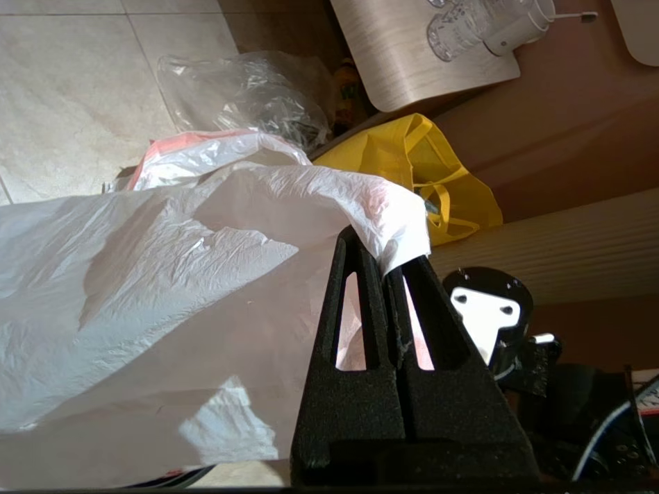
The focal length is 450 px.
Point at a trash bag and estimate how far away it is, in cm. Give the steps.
Position in the image: (260, 91)
Edge pixels: (159, 80), (334, 108)
Size in pixels = sqrt((334 - 159)^2 + (108 - 80)^2) = 177 px
Real size ≈ 35.9 cm
Distance = focal length * real size / size in pixels = 450 * 35.9 / 177 = 91.3 cm
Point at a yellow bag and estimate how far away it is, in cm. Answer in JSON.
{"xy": [403, 152], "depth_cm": 66.5}
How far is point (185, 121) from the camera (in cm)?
88.3
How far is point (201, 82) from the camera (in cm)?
87.8
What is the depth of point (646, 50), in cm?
70.7
